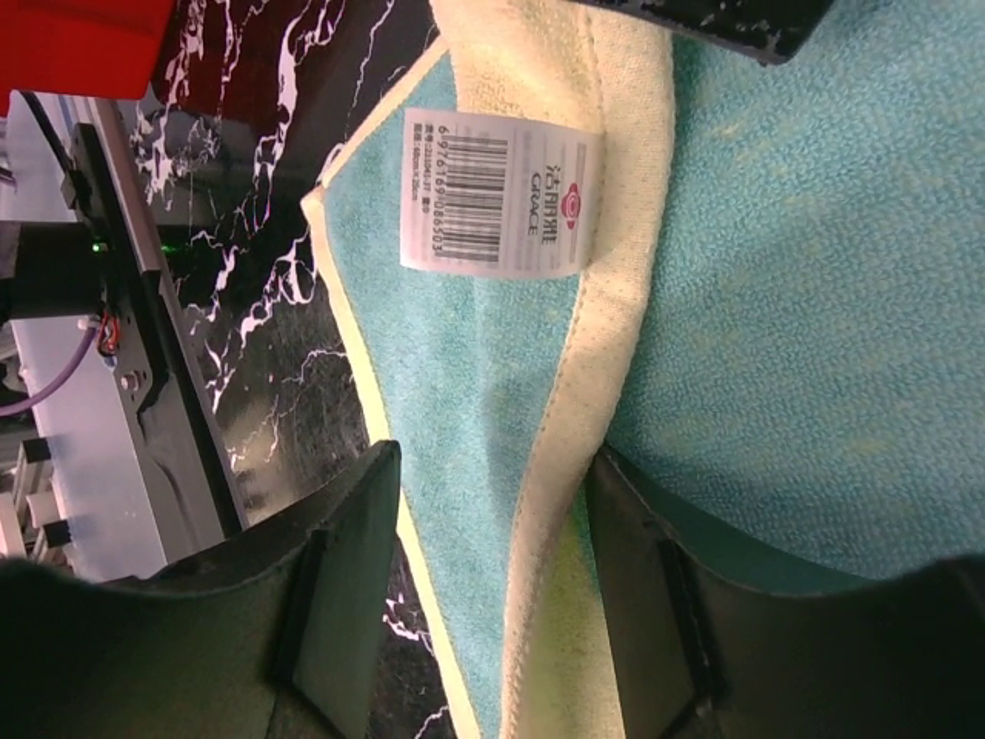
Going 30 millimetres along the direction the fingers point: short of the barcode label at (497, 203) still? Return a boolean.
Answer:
false
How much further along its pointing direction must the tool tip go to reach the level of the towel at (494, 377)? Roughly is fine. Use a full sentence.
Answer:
The along-axis distance from the fingertips to the towel at (494, 377) works out to 24 millimetres.
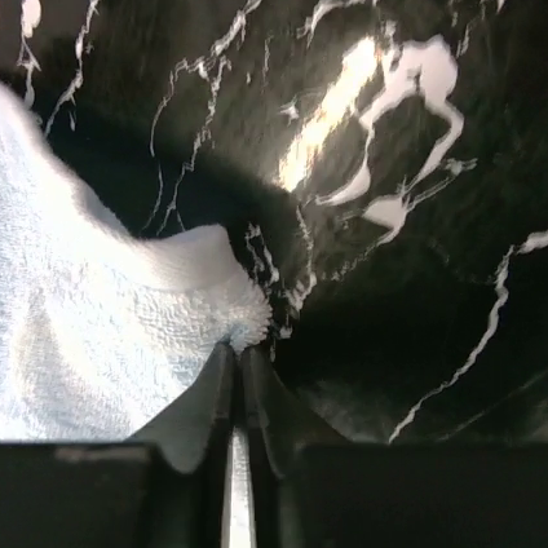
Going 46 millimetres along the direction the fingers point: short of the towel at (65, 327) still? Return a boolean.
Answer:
false
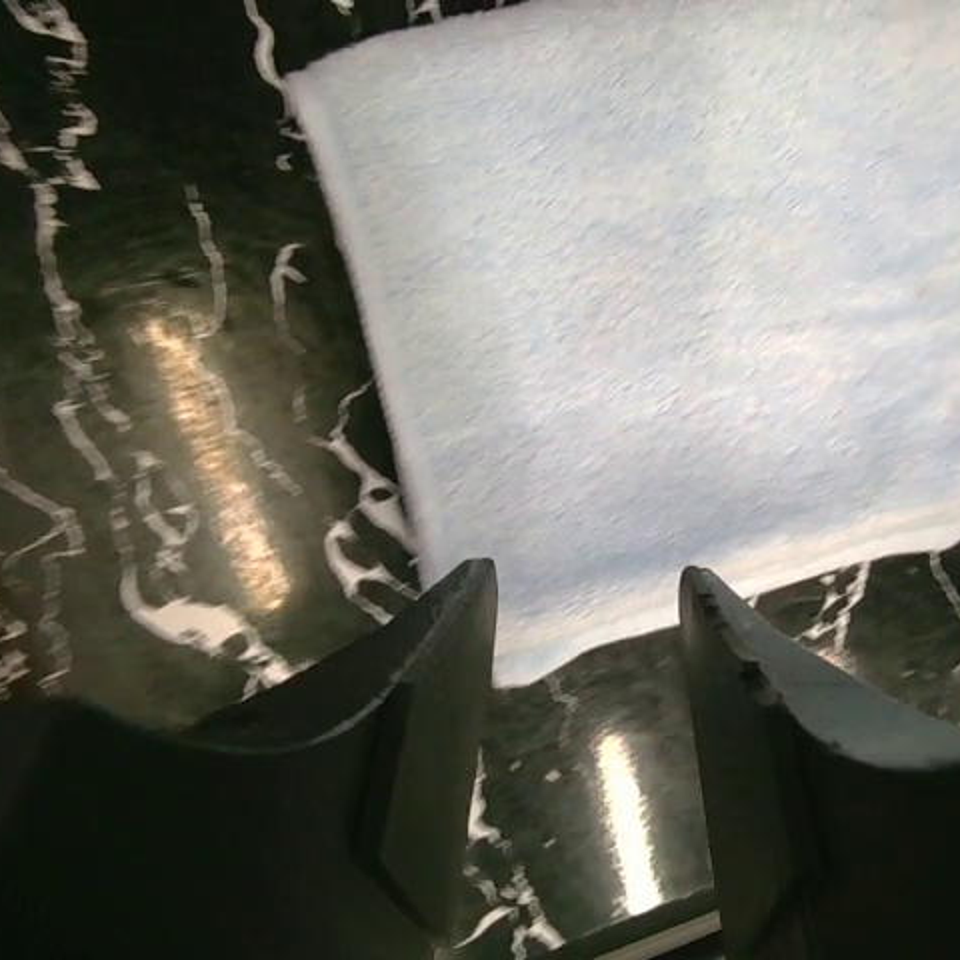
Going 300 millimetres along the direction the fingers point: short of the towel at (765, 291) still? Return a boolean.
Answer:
false
